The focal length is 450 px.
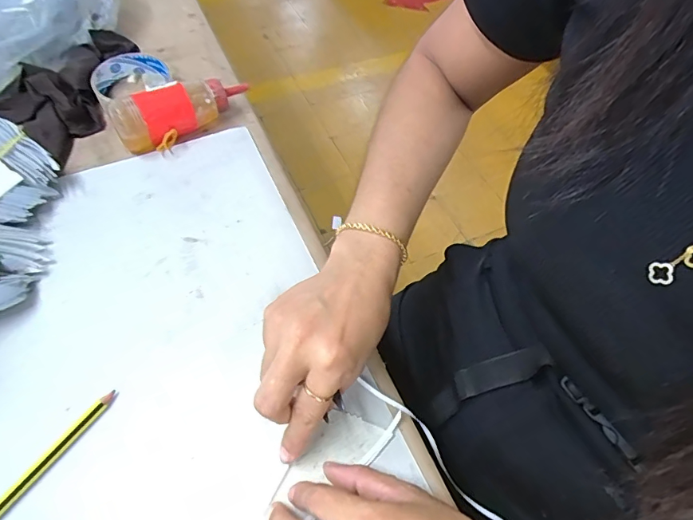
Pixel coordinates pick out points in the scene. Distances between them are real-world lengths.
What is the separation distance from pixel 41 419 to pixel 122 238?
0.16 metres

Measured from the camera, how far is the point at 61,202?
0.42 meters

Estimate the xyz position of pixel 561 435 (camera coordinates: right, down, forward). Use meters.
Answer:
(0.151, 0.123, 0.318)

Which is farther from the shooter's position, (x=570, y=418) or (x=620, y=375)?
(x=570, y=418)

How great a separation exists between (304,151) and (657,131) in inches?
56.13

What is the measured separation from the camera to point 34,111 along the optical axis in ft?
1.53

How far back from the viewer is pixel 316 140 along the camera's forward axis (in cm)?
156.8

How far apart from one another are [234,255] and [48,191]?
18.2 cm

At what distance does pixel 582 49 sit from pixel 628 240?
0.289ft

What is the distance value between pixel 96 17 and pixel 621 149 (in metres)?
0.59

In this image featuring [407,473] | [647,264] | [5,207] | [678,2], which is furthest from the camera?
[5,207]

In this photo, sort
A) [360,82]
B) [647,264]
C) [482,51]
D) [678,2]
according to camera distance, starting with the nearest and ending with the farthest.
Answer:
1. [678,2]
2. [647,264]
3. [482,51]
4. [360,82]

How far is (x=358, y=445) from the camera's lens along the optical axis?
1.016 ft

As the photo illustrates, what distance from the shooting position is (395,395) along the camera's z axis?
33.4 cm

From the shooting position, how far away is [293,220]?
0.42 m

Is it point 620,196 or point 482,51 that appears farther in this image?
point 482,51

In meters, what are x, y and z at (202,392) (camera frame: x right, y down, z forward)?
(-0.104, 0.096, 0.327)

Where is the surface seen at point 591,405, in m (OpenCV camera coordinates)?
(0.166, 0.099, 0.307)

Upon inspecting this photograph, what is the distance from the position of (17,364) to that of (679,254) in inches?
16.26

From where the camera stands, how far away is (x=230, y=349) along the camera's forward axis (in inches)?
13.63

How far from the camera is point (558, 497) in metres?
0.32

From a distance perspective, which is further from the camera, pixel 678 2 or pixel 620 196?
pixel 620 196

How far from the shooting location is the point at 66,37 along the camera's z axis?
1.683 feet
